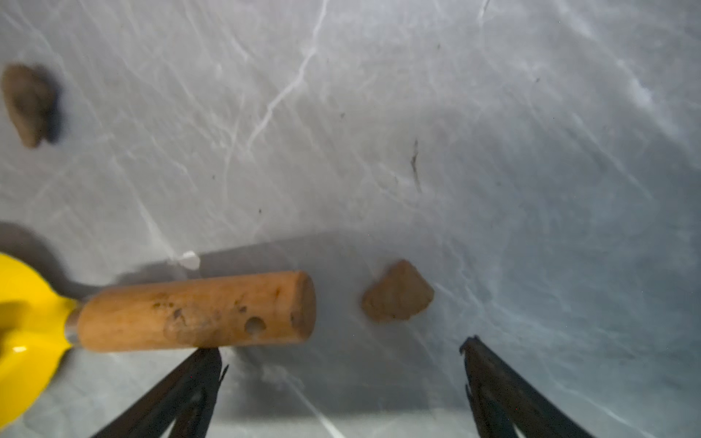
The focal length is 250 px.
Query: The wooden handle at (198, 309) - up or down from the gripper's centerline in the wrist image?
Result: up
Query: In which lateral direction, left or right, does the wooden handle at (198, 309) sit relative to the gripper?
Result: left
